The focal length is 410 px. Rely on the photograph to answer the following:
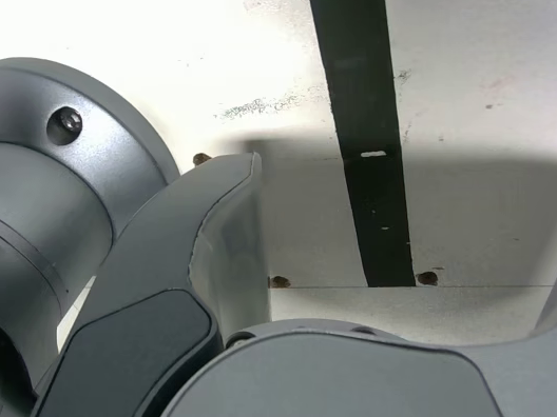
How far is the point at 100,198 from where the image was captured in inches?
5.76

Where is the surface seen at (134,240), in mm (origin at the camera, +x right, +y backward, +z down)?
(-31, -86, 7)

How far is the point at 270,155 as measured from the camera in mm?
150

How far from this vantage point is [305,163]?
0.15 m

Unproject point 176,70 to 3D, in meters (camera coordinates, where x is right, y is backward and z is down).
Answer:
(-0.034, -0.134, -0.046)

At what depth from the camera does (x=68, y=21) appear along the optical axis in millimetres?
129

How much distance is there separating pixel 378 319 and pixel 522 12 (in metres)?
0.14

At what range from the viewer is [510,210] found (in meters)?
0.15

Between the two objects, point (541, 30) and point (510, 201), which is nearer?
point (541, 30)

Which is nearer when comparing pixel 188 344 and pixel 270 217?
pixel 188 344

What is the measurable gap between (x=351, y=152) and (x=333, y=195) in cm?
2.0

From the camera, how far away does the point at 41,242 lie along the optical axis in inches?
4.83

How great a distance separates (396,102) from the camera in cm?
12.9

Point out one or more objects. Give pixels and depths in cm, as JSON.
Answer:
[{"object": "narrow black strip", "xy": [361, 111], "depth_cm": 13.3}]

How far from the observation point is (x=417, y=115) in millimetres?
131

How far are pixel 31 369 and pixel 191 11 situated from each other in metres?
0.12

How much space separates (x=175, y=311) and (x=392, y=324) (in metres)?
0.15

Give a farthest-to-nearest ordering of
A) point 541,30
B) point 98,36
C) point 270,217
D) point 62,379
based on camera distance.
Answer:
point 270,217
point 98,36
point 541,30
point 62,379
